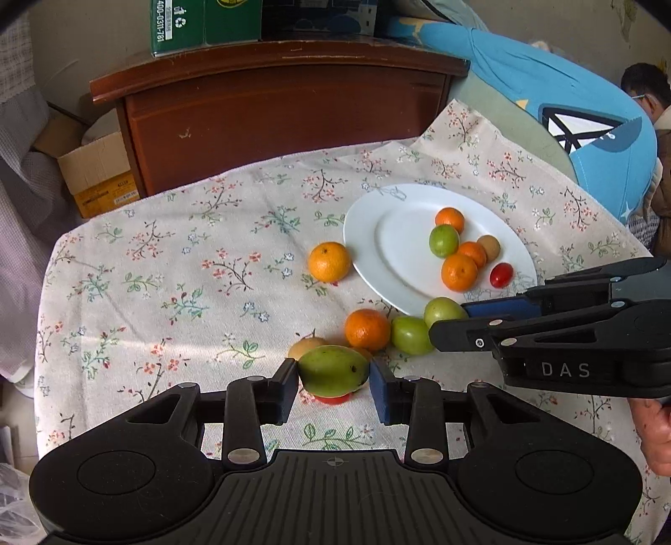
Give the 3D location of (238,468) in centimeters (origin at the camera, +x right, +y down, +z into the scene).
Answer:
(-2.1, 3.9, 5.7)

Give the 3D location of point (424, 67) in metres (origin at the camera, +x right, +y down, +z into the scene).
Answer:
(0.118, -0.298, 0.330)

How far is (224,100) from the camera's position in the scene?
28.4cm

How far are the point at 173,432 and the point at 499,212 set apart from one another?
16.59 inches

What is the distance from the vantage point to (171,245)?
0.903 feet

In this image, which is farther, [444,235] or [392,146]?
[392,146]

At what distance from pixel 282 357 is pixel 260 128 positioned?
27.2 cm

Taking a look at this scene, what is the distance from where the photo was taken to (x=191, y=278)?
0.25 metres

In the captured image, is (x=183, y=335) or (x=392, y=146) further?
(x=392, y=146)

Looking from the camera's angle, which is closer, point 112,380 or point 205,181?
point 112,380

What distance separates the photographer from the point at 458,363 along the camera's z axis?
222 mm

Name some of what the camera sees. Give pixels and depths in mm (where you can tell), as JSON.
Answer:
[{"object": "green fruit", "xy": [333, 371], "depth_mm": 140}, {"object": "red tomato", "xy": [331, 400]}, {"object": "counter", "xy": [125, 268], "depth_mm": 252}]

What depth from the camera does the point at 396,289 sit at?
0.25 meters

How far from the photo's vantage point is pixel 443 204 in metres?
0.34

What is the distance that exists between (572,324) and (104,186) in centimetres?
58.1

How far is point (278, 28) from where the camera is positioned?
16.46 inches

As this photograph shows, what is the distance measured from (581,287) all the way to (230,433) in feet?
0.59

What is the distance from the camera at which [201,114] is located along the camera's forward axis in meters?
0.28
